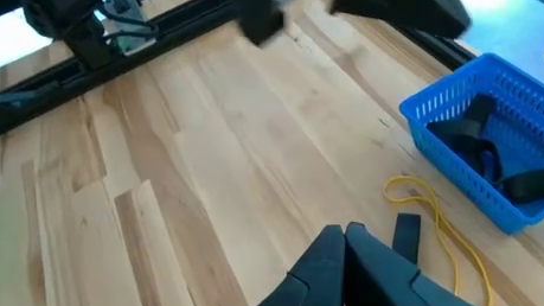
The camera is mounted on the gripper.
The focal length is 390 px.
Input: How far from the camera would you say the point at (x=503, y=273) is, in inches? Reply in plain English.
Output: The range from the camera to the point at (x=503, y=273) is 11.3 inches.
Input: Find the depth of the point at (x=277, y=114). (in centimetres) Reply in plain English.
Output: From where the picture was taken, the point at (x=277, y=114) is about 46.3 centimetres away.
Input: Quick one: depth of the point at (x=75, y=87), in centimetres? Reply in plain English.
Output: The point at (x=75, y=87) has a depth from the camera of 58.3 centimetres.
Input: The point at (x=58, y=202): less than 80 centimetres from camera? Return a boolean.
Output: True
